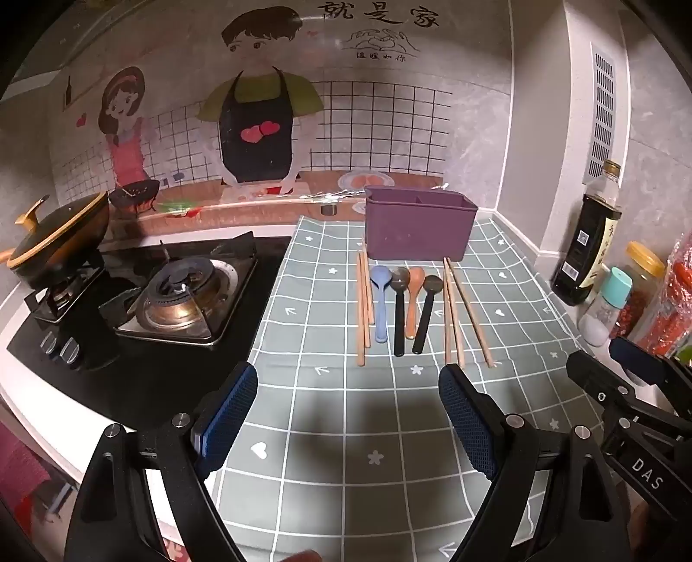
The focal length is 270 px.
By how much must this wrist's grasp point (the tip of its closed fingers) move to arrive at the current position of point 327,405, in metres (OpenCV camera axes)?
(-0.019, 0.073, 0.107)

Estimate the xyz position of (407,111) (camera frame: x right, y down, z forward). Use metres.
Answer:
(0.118, -0.359, 0.429)

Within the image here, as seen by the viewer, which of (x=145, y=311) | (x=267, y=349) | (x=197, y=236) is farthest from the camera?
(x=197, y=236)

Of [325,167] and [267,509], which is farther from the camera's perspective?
[325,167]

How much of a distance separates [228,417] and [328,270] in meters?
0.35

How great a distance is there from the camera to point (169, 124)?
415 mm

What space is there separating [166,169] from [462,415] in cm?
71.0

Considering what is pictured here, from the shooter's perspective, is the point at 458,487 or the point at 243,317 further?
the point at 243,317

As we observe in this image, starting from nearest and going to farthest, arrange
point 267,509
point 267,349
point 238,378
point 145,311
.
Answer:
point 238,378 → point 267,509 → point 267,349 → point 145,311

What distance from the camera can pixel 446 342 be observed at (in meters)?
0.30

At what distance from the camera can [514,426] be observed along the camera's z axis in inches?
2.53

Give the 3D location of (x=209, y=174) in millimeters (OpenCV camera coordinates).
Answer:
(-312, -267, 502)

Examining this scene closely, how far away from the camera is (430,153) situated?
482 millimetres

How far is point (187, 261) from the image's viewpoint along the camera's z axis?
1.255 ft

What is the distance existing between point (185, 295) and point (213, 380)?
13.2cm

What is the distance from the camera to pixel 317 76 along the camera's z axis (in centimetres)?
38.6

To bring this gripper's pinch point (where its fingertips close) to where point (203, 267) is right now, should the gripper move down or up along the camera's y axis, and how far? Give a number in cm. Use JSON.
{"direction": "up", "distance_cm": 7.3}

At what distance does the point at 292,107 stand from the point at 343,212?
0.833 feet

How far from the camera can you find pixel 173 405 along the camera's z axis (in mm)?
220

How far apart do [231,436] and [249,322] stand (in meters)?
0.26

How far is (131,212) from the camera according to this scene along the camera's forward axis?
537mm

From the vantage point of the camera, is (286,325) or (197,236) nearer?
(286,325)

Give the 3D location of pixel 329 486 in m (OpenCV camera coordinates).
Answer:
(-0.014, 0.157, 0.173)

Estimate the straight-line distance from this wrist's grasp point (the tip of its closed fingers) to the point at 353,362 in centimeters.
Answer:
15.6

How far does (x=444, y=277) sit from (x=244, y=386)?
0.38 meters

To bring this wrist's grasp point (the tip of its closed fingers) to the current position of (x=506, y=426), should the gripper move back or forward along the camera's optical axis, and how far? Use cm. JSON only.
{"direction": "back", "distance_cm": 6.5}

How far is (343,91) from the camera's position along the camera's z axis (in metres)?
0.41
